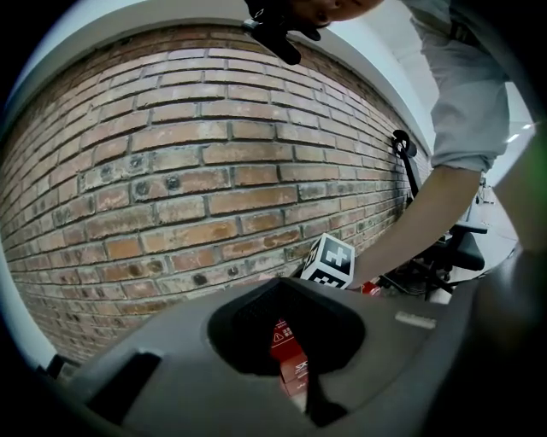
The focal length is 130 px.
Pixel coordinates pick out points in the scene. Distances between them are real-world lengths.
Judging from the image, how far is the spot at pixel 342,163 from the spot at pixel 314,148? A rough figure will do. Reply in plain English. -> It's about 0.14 m.
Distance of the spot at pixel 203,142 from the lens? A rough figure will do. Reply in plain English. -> The spot at pixel 203,142 sits about 0.25 m away.
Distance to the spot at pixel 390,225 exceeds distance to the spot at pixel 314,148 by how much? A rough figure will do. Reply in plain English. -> My estimate is 0.33 m.
